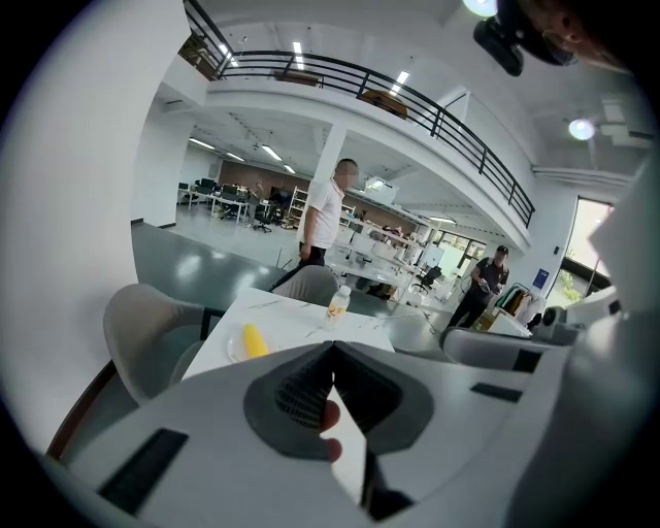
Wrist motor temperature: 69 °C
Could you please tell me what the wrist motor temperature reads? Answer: The wrist motor temperature reads 69 °C.
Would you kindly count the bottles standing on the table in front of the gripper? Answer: There is one bottle on the table.
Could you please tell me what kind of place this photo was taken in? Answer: A bright, open-plan office
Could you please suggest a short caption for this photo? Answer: Gripper facing a yellow item and a bottle
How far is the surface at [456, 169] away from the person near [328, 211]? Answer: 2.54 m
